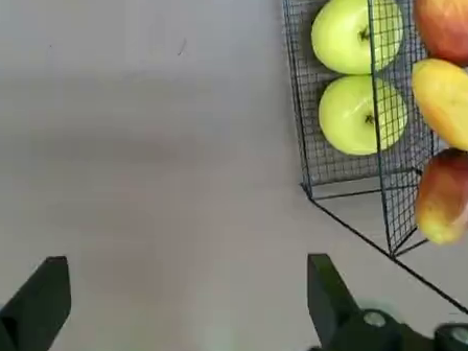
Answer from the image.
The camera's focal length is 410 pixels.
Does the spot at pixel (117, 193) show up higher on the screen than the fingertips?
Yes.
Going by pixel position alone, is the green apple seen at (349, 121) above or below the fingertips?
The green apple seen at (349, 121) appears above the fingertips in the image.
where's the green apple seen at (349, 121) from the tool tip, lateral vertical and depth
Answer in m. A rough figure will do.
0.18 m right, 0.00 m up and 0.36 m forward in the gripper frame.
